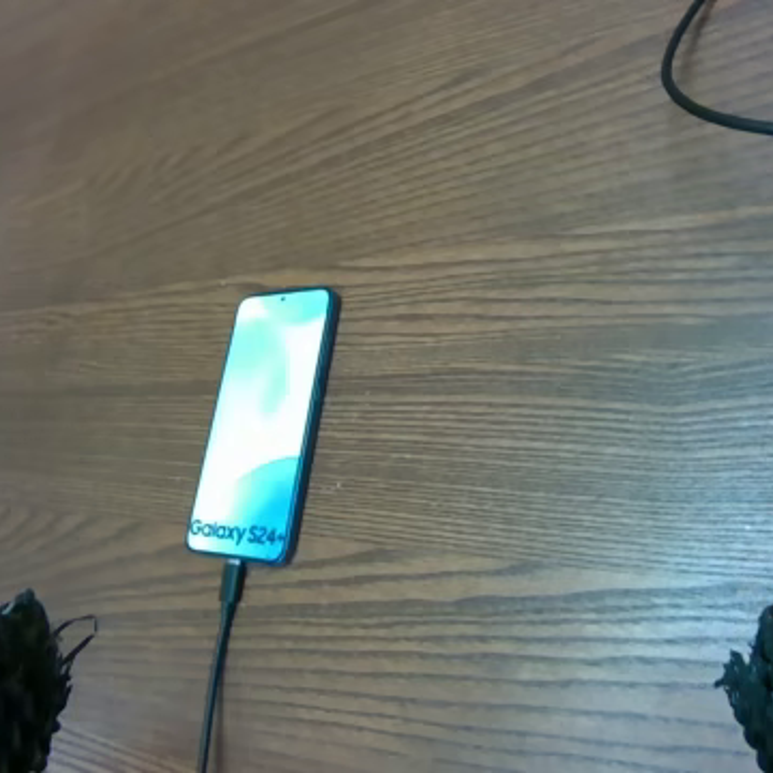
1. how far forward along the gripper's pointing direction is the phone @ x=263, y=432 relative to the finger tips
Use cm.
27.6 centimetres.
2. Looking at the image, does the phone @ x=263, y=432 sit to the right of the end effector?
No.
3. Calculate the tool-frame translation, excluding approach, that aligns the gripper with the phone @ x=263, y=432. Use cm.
Left: 8.9 centimetres and down: 11.8 centimetres.
